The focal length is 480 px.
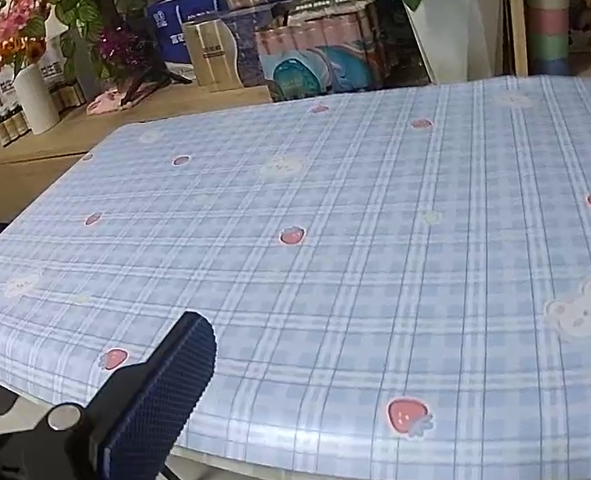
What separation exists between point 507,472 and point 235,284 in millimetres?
283

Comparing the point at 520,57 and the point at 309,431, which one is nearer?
the point at 309,431

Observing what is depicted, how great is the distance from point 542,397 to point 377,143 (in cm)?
40.2

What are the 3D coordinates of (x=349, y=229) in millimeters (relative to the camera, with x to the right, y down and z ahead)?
(52, -11, 464)

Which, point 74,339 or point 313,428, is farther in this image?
point 74,339

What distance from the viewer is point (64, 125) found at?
1.28 meters

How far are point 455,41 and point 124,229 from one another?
553 mm

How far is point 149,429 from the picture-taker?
9.0cm

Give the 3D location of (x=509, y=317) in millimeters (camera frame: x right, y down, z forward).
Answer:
(151, 59, 322)

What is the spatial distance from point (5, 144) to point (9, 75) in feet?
1.05

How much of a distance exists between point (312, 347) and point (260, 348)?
0.139 ft

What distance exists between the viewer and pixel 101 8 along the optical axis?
1.12m

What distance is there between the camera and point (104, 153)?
2.795ft

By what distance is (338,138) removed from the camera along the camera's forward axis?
2.068 ft

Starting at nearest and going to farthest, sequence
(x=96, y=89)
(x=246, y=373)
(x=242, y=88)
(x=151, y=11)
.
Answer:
(x=246, y=373)
(x=242, y=88)
(x=151, y=11)
(x=96, y=89)

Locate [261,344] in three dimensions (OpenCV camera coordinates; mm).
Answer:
(-29, 82, 375)

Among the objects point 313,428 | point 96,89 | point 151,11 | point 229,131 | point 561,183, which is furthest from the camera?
point 96,89

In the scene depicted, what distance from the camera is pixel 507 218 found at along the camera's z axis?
1.339ft

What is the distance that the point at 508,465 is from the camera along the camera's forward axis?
24.5 cm

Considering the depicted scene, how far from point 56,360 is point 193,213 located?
24.0cm

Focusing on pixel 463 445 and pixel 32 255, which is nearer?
pixel 463 445

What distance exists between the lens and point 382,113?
0.66 metres

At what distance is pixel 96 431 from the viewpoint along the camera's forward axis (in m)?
0.08
